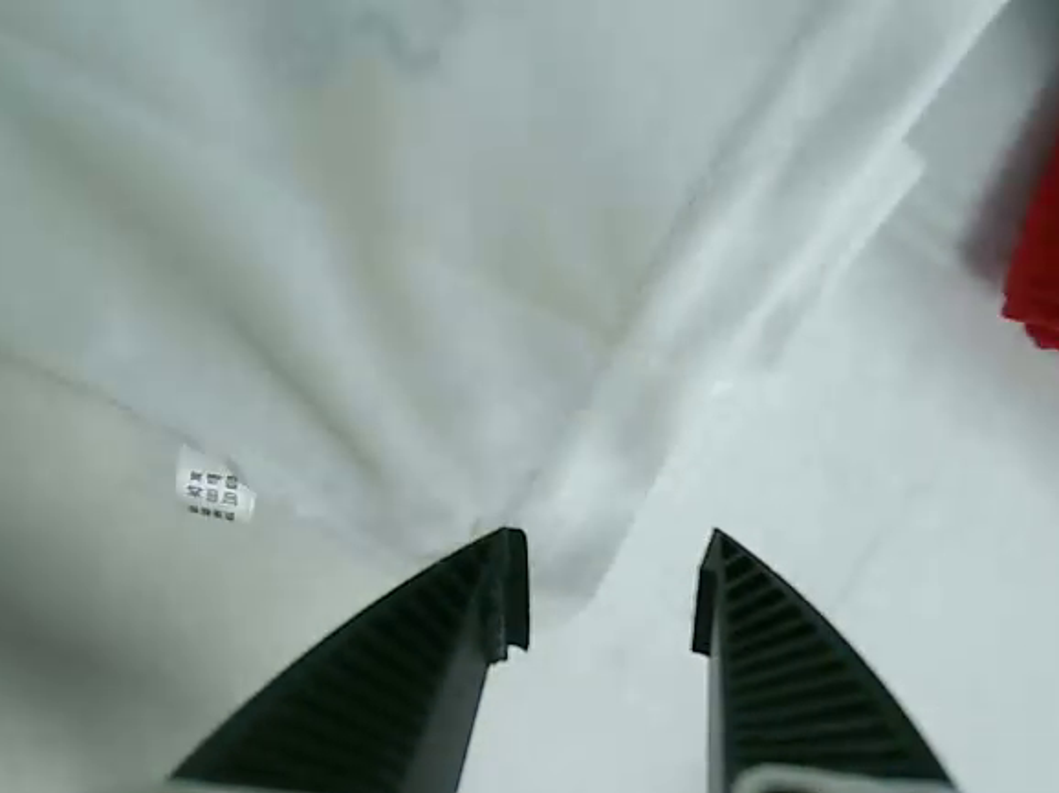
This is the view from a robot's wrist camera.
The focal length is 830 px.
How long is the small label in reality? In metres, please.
roughly 0.018 m
